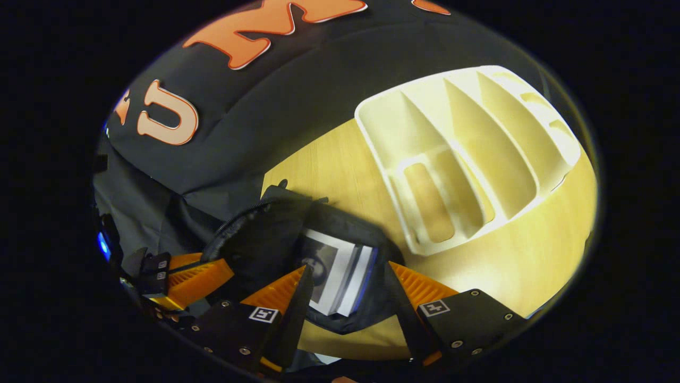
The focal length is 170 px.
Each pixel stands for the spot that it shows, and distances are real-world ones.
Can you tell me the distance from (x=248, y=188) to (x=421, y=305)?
868 mm

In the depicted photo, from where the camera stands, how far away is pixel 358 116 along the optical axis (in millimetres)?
216

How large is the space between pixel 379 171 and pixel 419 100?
20.1 centimetres

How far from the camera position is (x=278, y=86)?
33.5 cm

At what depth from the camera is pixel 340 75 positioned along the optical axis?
340mm

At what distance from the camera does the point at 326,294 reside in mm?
253

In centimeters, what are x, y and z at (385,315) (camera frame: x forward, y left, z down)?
(21.2, -7.5, 22.6)

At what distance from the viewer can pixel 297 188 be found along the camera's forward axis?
518 mm

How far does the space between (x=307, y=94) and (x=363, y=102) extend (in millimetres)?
268

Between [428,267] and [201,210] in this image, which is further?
[201,210]

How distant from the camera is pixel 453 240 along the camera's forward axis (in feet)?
0.737

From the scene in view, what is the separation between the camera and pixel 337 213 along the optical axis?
0.329 m

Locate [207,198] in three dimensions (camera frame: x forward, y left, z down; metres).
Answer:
(0.723, 0.725, 0.016)

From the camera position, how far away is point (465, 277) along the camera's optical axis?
187 mm

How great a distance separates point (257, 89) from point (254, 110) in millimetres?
83

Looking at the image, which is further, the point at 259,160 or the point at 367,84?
the point at 259,160

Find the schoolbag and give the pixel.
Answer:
[275, 233]

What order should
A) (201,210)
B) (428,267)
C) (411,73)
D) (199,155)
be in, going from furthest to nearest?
1. (201,210)
2. (199,155)
3. (411,73)
4. (428,267)
